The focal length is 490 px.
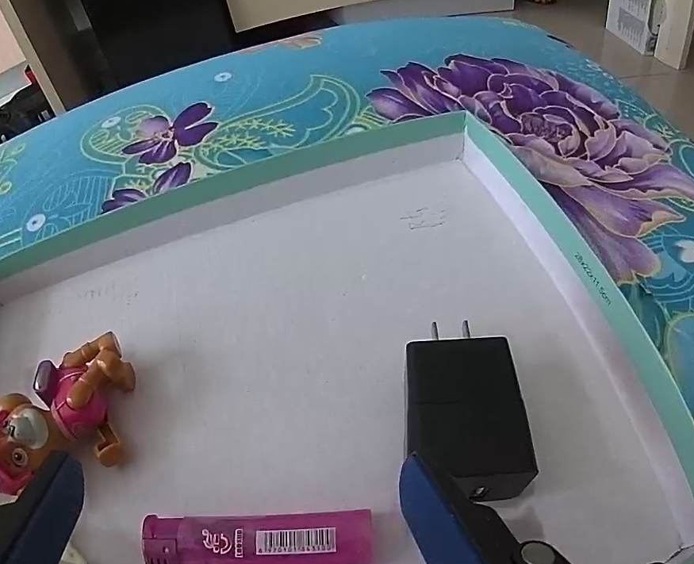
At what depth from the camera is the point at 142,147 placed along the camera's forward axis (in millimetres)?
302

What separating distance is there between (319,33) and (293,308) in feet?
0.896

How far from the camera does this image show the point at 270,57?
35.4cm

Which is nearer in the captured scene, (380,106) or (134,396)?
(134,396)

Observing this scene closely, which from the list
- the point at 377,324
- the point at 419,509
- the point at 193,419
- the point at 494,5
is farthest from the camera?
the point at 494,5

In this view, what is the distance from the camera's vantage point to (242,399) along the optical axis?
0.613 feet

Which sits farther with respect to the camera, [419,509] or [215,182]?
[215,182]

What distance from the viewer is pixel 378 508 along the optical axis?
0.157 metres

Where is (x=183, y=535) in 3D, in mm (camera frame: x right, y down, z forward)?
(-53, 87, 143)

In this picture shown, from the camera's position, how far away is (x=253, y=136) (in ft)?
0.974

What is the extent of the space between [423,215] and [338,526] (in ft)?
0.506

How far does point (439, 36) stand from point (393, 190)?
0.199 meters

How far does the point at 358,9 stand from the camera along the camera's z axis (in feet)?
4.233

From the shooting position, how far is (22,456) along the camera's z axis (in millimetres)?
144

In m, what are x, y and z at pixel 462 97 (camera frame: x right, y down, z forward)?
(0.082, -0.123, 0.304)

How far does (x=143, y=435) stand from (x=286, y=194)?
0.458 feet

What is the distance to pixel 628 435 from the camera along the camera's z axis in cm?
16.6

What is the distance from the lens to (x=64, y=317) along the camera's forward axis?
221 mm

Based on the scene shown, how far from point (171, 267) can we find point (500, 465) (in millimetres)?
179

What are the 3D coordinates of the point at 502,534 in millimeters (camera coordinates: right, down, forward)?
(32, 46, 81)

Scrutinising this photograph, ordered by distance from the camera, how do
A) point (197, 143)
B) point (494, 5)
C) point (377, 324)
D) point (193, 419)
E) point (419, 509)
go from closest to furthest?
point (419, 509), point (193, 419), point (377, 324), point (197, 143), point (494, 5)

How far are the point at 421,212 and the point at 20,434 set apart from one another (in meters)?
0.207

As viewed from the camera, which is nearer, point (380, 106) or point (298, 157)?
point (298, 157)
